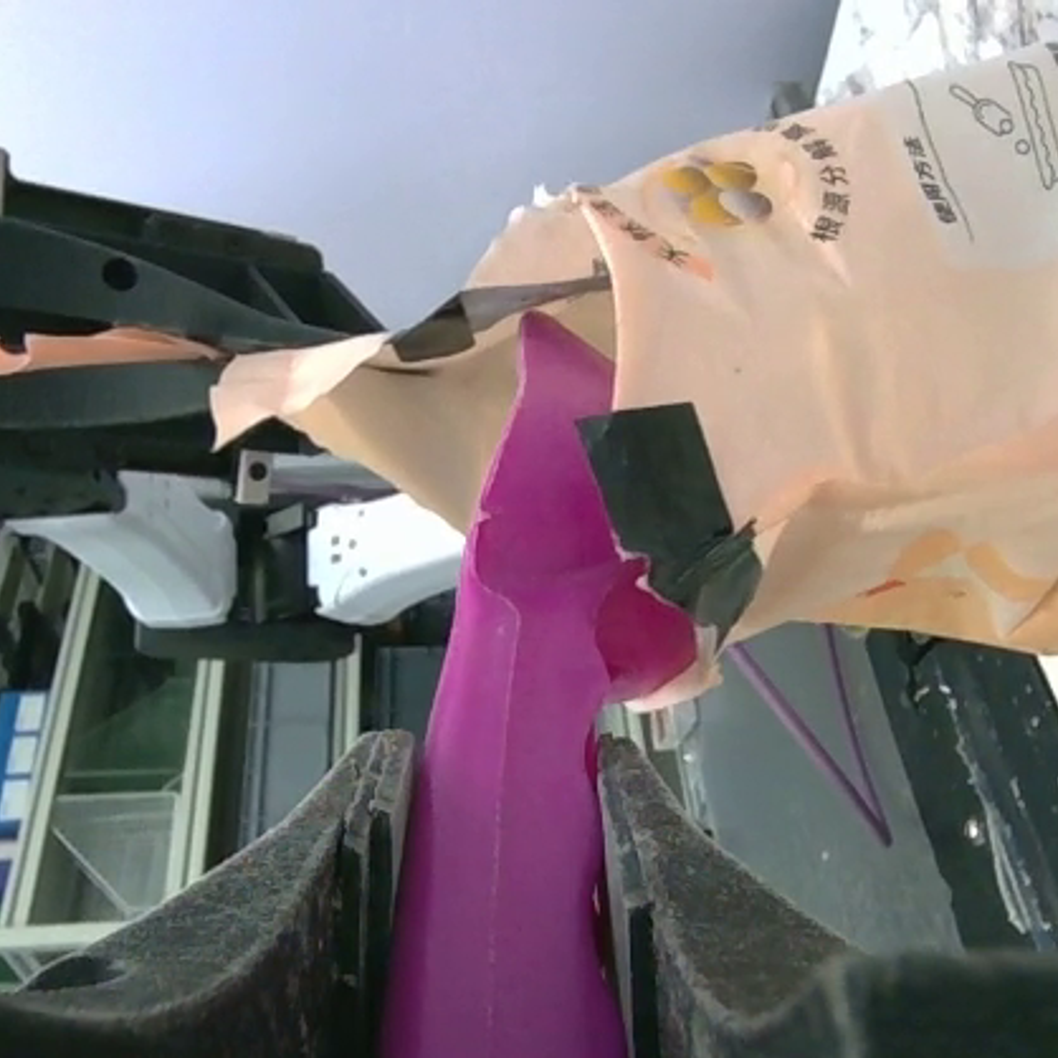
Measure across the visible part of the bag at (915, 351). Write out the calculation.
Real size ≈ 11.1 cm
Endpoints: (879, 91), (955, 637)
Apparent size = √((955 - 879)² + (637 - 91)²) = 551 px
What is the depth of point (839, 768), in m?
0.63
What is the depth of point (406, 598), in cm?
62.3
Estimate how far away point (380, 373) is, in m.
0.20
